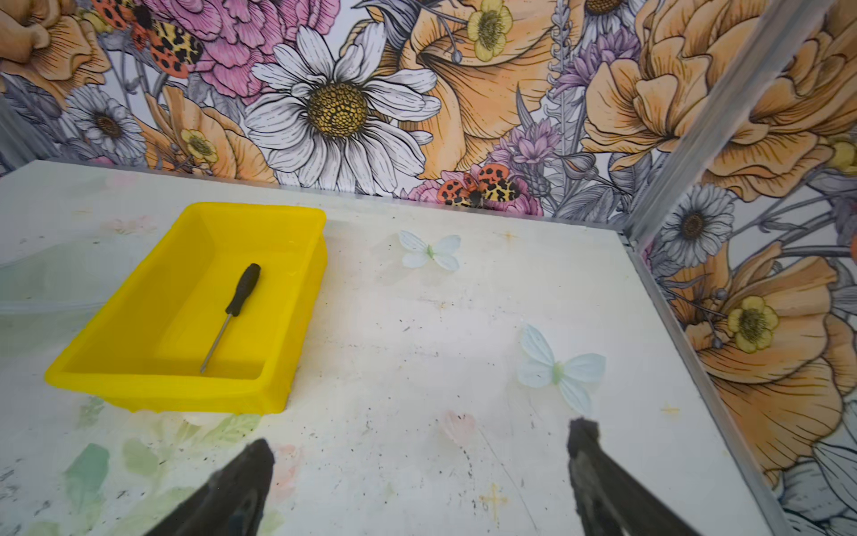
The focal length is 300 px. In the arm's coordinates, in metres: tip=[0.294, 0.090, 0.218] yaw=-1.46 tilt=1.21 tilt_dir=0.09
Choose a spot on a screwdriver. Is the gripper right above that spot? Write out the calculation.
Screwdriver: at (248, 280)
Where the gripper would land: (402, 529)
Gap right in the image ~ -0.211 m
Gap up in the image ~ 0.242 m
Image right, in the arm's axes = (cos(yaw), sin(yaw)) = (cos(-1.46), sin(-1.46)) = (0.111, -0.994)
Image up, in the arm's axes = (-sin(yaw), cos(yaw)) = (0.994, 0.111)
Move = gap right * image right + gap up * image up = -0.211 * (0.111, -0.994) + 0.242 * (0.994, 0.111) = (0.217, 0.237) m
Target = tip + move = (0.294, 0.090) + (0.217, 0.237) = (0.511, 0.327) m
Distance to move = sqrt(0.217**2 + 0.237**2) = 0.321 m
Lined up (within 0.02 m)? 0.321 >= 0.02, so no
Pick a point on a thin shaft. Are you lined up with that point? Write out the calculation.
Thin shaft: at (230, 313)
Where the gripper would land: (402, 529)
Gap right in the image ~ -0.218 m
Gap up in the image ~ 0.196 m
Image right, in the arm's axes = (cos(yaw), sin(yaw)) = (cos(-1.46), sin(-1.46)) = (0.111, -0.994)
Image up, in the arm's axes = (-sin(yaw), cos(yaw)) = (0.994, 0.111)
Move = gap right * image right + gap up * image up = -0.218 * (0.111, -0.994) + 0.196 * (0.994, 0.111) = (0.171, 0.238) m
Target = tip + move = (0.294, 0.090) + (0.171, 0.238) = (0.465, 0.328) m
Distance to move = sqrt(0.171**2 + 0.238**2) = 0.293 m
Lined up (within 0.02 m)? 0.293 >= 0.02, so no
